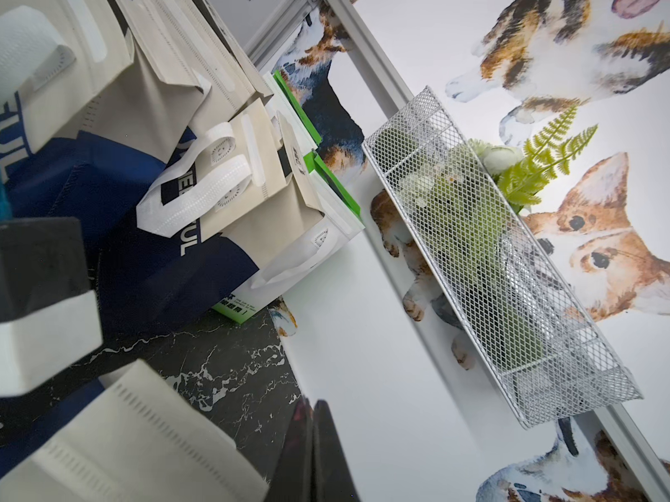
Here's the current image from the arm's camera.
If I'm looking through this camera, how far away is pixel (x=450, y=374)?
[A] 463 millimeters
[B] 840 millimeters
A
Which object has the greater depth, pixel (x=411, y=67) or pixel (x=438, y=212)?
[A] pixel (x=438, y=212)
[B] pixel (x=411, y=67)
B
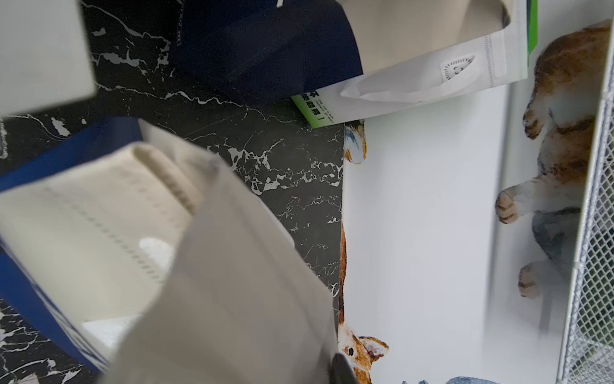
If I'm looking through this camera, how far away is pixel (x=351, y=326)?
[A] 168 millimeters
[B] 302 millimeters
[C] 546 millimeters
C
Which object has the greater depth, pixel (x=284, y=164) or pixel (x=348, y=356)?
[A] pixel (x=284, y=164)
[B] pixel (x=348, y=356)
B
